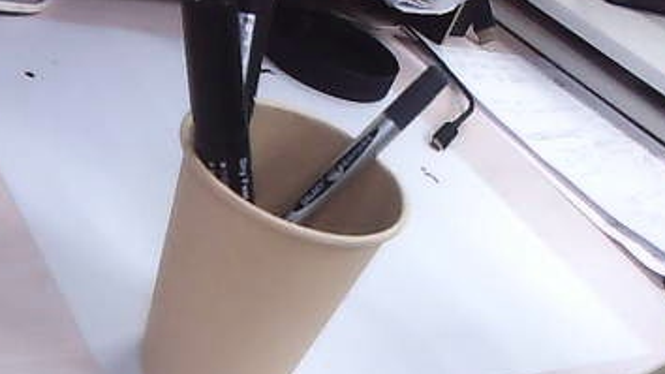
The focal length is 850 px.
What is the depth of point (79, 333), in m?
0.304
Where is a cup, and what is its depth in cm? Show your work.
Pixel: (248, 282)
Edges: (163, 249), (351, 283)
Apparent span = sqrt((351 - 163)**2 + (283 - 249)**2) = 191 px
Physical span ~ 6.0 cm
Distance = focal length * physical span / apparent span = 850 * 6.0 / 191 = 26.7 cm
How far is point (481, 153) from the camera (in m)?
0.587
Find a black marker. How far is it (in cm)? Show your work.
Pixel: (211, 19)
Edges: (191, 100), (243, 95)
Apparent span = sqrt((243 - 191)**2 + (100 - 95)**2) = 52 px
Physical span ~ 1.4 cm
Distance = focal length * physical span / apparent span = 850 * 1.4 / 52 = 22.9 cm
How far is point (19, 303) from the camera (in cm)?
30.3
